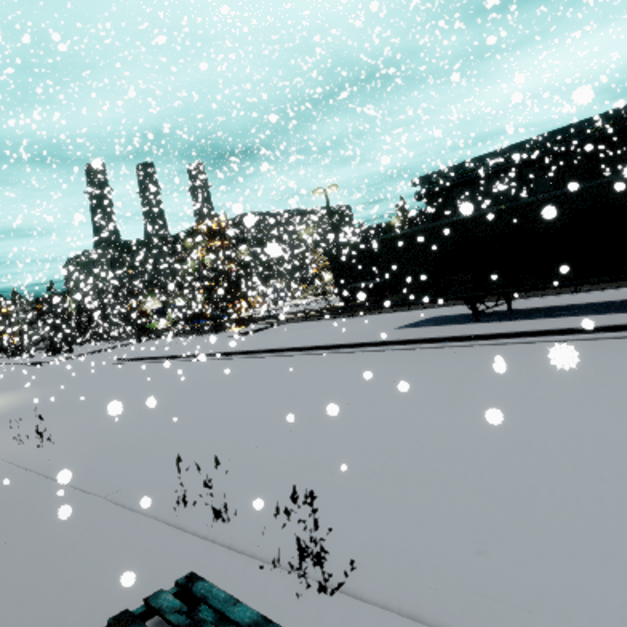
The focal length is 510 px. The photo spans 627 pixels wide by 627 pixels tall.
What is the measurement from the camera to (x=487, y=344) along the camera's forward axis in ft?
50.6

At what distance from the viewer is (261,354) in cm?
2252

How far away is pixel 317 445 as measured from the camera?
9.19 meters

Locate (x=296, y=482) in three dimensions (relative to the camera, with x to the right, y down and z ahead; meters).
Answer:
(-0.30, 2.33, 7.72)

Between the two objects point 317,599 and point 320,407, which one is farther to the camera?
point 320,407

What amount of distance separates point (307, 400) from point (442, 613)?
28.4 feet

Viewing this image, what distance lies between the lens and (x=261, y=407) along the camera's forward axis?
42.1ft

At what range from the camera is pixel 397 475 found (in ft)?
24.1

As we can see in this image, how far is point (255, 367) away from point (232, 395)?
4.76m

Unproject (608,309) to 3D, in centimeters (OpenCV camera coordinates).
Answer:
(847, -27, 1611)

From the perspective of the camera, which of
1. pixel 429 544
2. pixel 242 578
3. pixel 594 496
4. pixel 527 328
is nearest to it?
pixel 242 578

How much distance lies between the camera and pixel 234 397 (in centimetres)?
1463

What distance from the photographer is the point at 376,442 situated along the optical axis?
29.0ft

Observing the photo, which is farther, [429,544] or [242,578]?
[429,544]

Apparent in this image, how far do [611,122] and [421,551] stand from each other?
4399 cm

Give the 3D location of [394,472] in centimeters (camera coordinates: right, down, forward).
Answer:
(103, 208, 748)

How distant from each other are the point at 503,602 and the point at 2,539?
5921 millimetres

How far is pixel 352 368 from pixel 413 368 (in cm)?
216

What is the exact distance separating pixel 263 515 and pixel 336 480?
1215mm

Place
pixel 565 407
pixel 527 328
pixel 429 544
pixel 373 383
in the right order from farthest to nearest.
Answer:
pixel 527 328 > pixel 373 383 > pixel 565 407 > pixel 429 544

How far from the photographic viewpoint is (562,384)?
33.7 ft

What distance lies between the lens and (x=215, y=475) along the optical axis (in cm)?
856

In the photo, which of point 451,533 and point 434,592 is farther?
point 451,533
